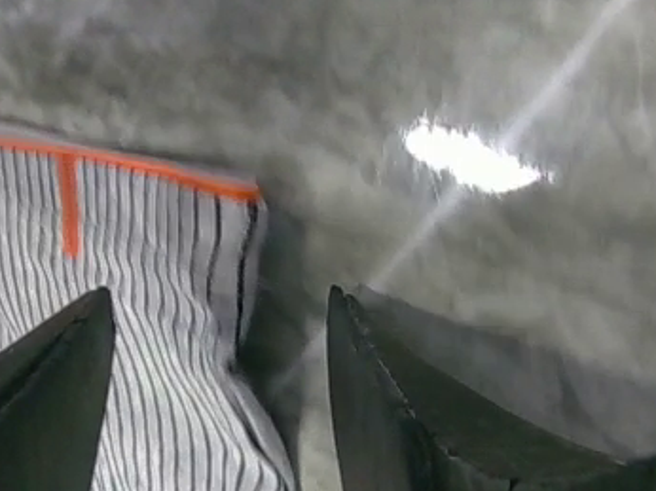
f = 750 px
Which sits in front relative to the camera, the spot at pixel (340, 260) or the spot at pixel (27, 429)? the spot at pixel (27, 429)
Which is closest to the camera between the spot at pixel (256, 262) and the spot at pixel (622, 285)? the spot at pixel (622, 285)
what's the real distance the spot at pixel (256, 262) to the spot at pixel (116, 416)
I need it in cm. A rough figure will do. 9 cm
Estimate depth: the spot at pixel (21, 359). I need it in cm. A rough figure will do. 10 cm
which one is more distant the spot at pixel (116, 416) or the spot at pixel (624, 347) the spot at pixel (116, 416)
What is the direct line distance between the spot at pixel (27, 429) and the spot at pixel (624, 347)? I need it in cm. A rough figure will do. 9 cm
